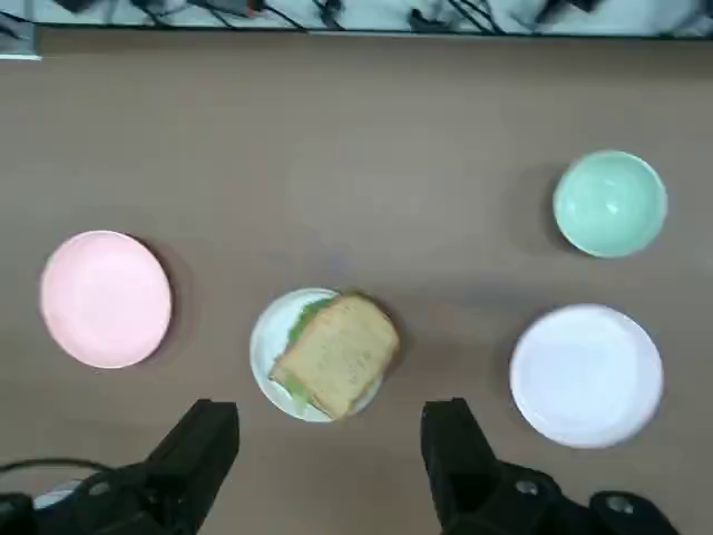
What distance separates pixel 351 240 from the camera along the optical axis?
589 mm

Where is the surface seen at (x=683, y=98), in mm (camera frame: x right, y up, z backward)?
(399, 214, -527)

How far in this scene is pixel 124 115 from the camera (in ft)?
2.01

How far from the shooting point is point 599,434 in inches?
22.17

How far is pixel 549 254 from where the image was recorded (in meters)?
0.56

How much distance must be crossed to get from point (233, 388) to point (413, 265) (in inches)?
12.44

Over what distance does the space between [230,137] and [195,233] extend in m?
0.14

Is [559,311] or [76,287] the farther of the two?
[76,287]

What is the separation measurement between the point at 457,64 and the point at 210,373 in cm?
54.8

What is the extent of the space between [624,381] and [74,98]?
2.815 feet

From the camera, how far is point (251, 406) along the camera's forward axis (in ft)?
2.05

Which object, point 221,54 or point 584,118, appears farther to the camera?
point 221,54

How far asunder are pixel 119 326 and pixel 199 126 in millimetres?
315

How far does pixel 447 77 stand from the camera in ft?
1.83

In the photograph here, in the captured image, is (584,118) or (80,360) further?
(80,360)

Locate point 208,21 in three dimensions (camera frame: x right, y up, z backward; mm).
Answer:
(-206, 342, -583)

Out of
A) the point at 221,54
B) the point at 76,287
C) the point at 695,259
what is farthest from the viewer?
the point at 76,287

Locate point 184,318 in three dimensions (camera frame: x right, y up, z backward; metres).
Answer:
(-0.256, -0.067, -0.627)

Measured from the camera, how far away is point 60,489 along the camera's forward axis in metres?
0.65

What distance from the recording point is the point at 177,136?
607mm

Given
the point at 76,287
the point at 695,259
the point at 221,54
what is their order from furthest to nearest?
the point at 76,287 > the point at 221,54 > the point at 695,259

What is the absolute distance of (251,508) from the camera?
2.098ft

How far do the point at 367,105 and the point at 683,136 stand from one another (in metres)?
0.40
